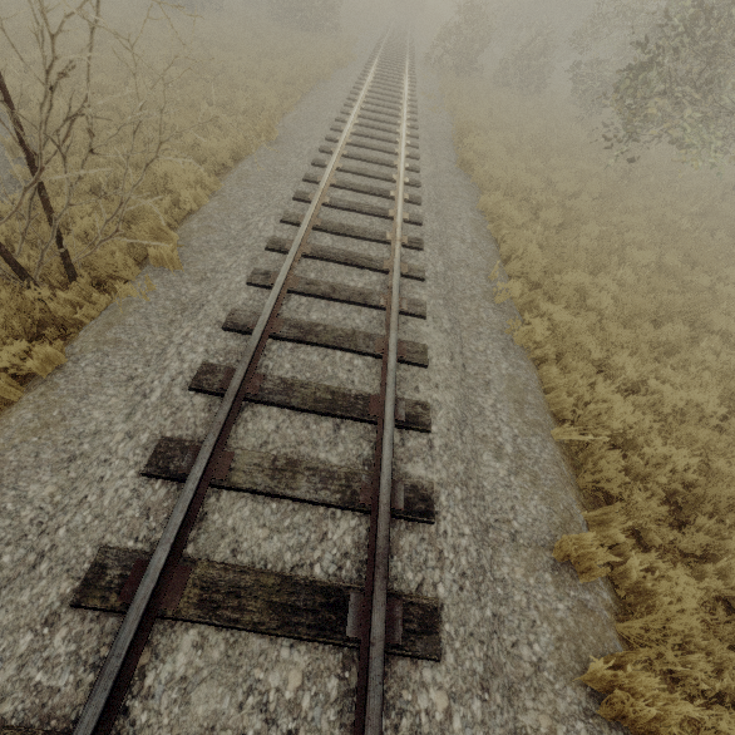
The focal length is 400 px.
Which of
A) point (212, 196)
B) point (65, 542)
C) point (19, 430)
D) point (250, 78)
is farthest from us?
point (250, 78)

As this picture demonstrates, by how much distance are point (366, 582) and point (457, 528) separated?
0.98 metres

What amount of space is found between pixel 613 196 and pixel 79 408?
1469cm

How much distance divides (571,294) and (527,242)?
1964 mm

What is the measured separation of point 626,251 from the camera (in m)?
9.24

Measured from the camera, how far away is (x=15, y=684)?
2245 mm

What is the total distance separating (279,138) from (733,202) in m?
14.6

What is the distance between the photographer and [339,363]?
4.69 meters

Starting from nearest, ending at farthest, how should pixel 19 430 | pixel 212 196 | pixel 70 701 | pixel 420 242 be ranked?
pixel 70 701 → pixel 19 430 → pixel 420 242 → pixel 212 196

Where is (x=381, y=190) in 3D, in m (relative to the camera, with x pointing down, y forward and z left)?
(-3.73, 8.62, -0.29)

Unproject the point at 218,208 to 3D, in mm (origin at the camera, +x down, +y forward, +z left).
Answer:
(-2827, 7221, 2668)

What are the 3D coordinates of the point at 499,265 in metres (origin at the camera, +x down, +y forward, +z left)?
(-1.93, 7.74, -2.50)

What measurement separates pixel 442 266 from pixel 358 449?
13.7 ft

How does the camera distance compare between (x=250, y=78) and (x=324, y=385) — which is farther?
(x=250, y=78)

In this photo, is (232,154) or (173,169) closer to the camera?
(173,169)

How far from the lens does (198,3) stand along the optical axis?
2455 cm

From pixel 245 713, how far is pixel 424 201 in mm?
8744

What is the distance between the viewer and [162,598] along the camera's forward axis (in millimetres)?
2625

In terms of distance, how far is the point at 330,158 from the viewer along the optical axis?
9.62 meters

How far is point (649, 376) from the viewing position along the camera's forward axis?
636cm

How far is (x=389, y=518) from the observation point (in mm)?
3169

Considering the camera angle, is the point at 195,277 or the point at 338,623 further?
the point at 195,277

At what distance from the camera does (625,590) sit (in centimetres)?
397
